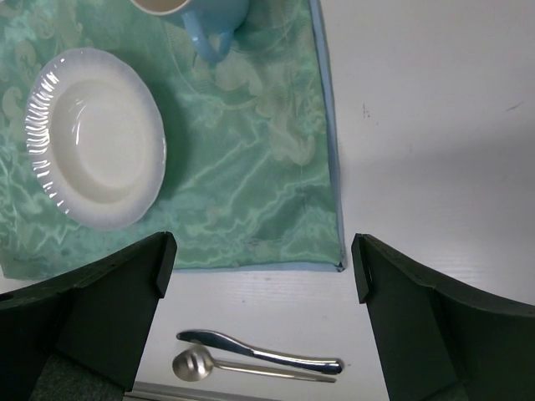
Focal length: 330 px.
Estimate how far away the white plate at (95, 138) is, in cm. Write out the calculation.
Physical span ≈ 20.6 cm
Edge pixels: (82, 49), (108, 229)
Apparent span = √((108 - 82)² + (229 - 49)²) = 182 px
Distance from the camera = focal length · physical span / apparent span = 330 · 20.6 / 182 = 37.4 cm
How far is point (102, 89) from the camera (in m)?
0.38
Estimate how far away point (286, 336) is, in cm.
38.9
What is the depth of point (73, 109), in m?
0.40
